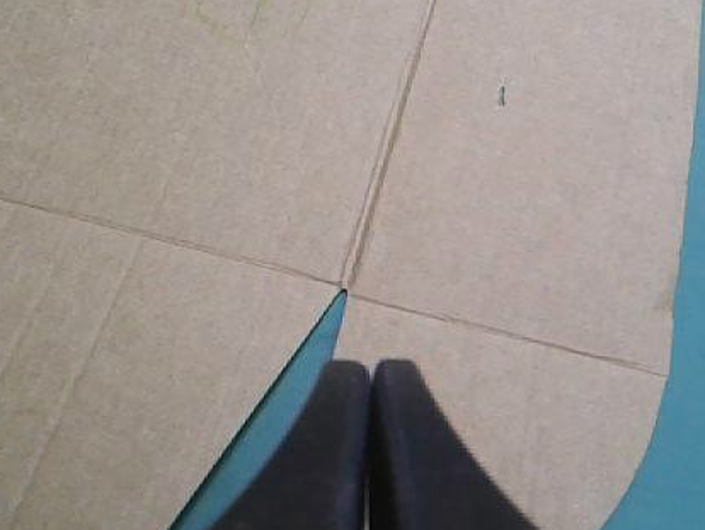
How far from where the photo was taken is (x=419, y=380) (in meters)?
0.110

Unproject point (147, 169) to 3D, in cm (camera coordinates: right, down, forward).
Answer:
(-6.5, -3.1, 26.8)

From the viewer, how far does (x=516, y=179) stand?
26.9cm

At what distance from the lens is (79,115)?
0.276 metres

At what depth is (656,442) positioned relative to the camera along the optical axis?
23.6 centimetres

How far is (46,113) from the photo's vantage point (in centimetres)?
27.6

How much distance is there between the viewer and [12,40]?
0.944 feet

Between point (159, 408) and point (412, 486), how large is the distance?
160 millimetres

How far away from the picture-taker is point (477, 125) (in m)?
0.278

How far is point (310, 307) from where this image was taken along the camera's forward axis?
9.80 inches

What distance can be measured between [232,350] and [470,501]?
16.6 centimetres

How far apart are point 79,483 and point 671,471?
15.8 centimetres

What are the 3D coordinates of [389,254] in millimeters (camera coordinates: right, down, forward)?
(11, -3, 257)

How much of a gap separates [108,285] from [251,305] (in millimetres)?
43

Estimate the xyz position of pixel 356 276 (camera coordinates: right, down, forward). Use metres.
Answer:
(0.001, 0.004, 0.254)

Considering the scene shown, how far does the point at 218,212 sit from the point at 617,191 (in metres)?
0.127

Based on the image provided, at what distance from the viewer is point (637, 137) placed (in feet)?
0.909

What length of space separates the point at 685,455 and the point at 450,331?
2.80 inches
